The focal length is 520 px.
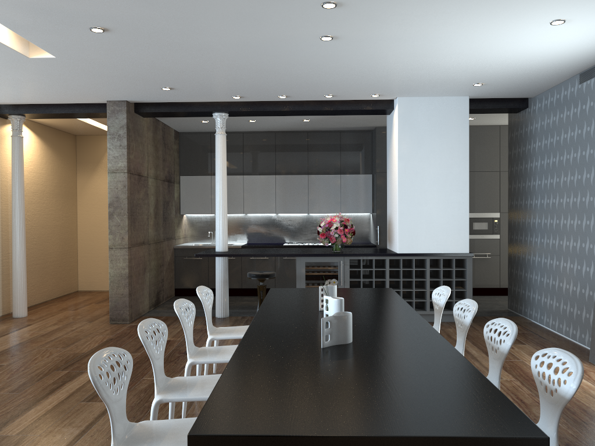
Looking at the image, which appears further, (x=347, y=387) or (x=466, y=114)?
(x=466, y=114)

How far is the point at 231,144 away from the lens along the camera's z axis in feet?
31.3

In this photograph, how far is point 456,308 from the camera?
3.87 m

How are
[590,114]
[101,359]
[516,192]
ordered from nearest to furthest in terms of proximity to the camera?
[101,359]
[590,114]
[516,192]

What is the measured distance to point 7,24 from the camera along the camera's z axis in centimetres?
412

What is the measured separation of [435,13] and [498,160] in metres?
5.64

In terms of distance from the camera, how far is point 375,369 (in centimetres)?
243

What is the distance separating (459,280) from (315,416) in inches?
225

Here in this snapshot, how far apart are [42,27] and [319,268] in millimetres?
4227

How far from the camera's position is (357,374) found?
7.75 feet

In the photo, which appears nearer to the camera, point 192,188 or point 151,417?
point 151,417

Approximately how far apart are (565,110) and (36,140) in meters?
7.80

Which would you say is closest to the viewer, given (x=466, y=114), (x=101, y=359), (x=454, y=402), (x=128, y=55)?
(x=454, y=402)

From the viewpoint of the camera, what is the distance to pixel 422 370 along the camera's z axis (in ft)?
7.93

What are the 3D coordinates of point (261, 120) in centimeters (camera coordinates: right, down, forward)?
(-58, -168, 842)

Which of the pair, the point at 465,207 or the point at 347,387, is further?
the point at 465,207

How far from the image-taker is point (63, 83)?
19.7ft

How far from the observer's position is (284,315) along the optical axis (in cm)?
373

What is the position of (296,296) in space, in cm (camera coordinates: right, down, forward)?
(-1, 66, 459)

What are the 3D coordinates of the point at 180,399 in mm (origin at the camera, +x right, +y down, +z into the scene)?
(-654, 993, 2892)

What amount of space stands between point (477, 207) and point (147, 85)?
5.89m

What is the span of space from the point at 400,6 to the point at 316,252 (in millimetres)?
3873

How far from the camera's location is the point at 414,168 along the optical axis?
6.79 metres
